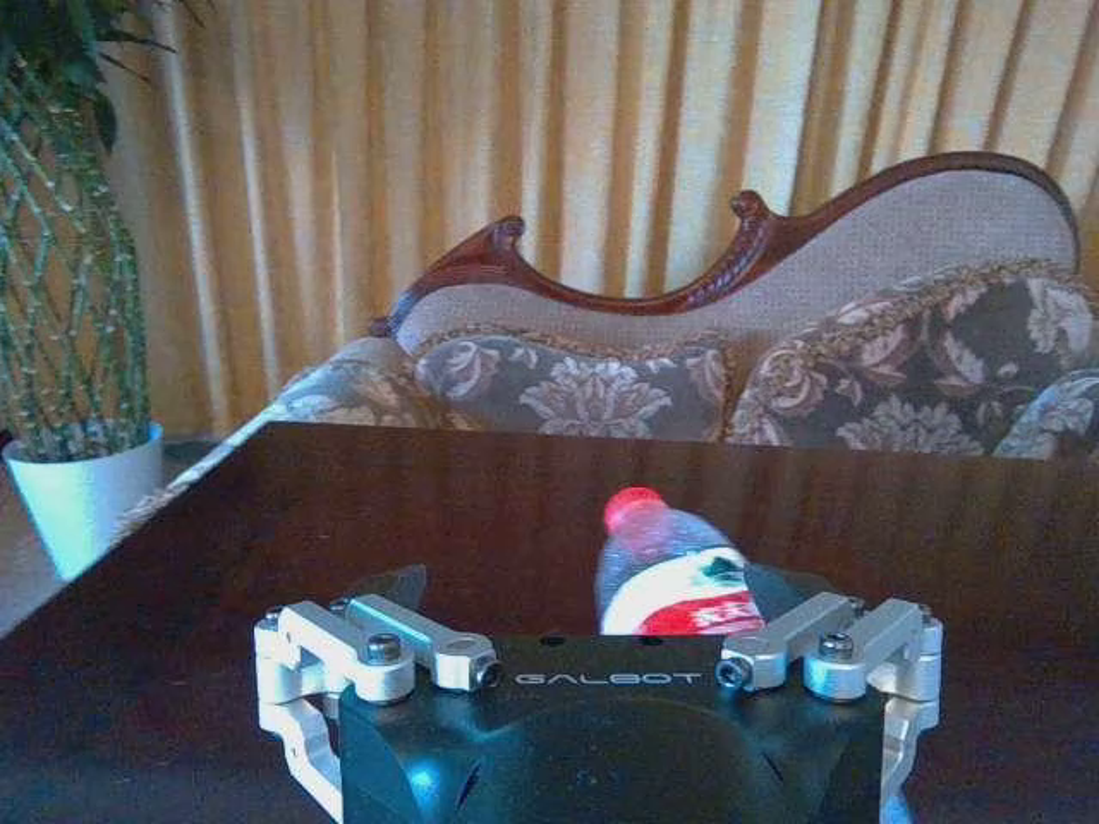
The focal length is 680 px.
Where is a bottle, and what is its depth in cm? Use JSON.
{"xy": [670, 579], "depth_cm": 25.8}
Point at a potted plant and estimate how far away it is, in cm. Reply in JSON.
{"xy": [81, 459], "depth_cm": 162.5}
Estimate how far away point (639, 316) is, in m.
1.621
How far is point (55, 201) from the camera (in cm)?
149.6
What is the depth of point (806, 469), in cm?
48.6
